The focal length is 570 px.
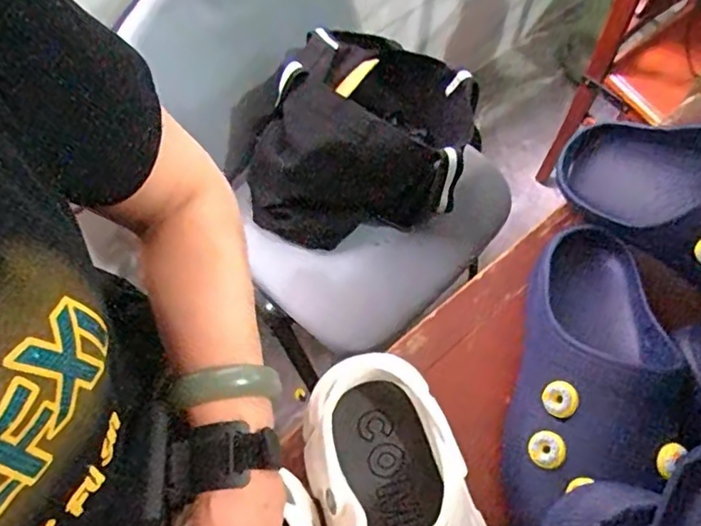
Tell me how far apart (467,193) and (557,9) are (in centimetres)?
175.7

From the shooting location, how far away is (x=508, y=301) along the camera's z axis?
0.509 meters

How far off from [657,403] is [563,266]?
14.7 centimetres

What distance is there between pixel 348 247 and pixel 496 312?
478 mm

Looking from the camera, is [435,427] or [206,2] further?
[206,2]

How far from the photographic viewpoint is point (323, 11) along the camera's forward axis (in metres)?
0.909

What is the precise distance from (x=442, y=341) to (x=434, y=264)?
18.02 inches

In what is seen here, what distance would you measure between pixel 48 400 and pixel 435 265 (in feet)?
2.509

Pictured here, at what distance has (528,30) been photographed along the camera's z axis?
2.263 meters

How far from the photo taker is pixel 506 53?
6.132ft

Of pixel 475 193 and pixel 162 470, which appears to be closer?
pixel 162 470

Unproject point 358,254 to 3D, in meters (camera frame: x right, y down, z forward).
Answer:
(0.014, -0.015, 0.947)

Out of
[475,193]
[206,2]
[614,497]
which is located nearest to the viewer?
[614,497]

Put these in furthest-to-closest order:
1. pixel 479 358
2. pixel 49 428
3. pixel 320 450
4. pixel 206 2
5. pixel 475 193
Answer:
pixel 475 193, pixel 206 2, pixel 479 358, pixel 320 450, pixel 49 428

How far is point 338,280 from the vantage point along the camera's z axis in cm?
90.9

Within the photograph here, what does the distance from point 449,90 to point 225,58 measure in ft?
1.144

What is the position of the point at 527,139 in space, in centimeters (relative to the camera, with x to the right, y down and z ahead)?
(55.6, -38.8, 178.0)

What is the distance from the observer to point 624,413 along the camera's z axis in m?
0.392

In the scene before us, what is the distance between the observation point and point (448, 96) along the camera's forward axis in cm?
90.1

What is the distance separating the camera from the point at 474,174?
1.017m

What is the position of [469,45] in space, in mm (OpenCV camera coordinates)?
(392, -717, 1884)

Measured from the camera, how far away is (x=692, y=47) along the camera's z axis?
148.5cm

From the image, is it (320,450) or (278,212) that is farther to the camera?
(278,212)
